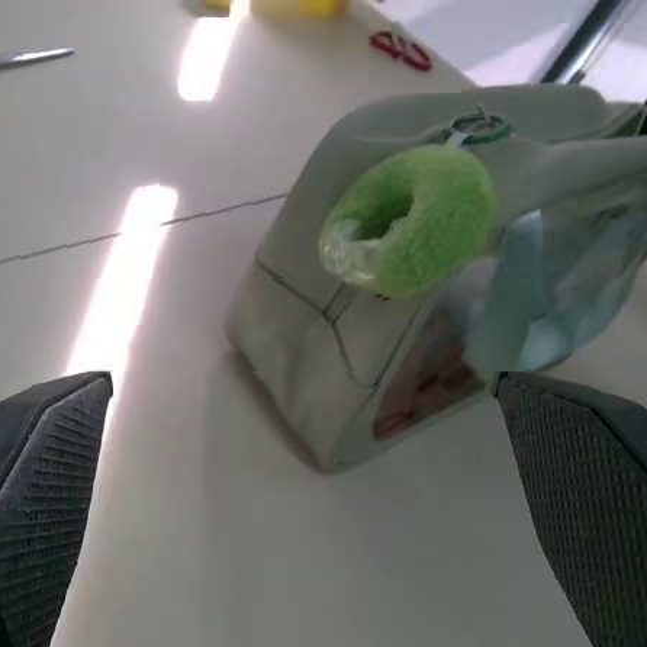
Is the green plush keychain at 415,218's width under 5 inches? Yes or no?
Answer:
yes
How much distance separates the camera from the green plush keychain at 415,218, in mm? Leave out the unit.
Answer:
182
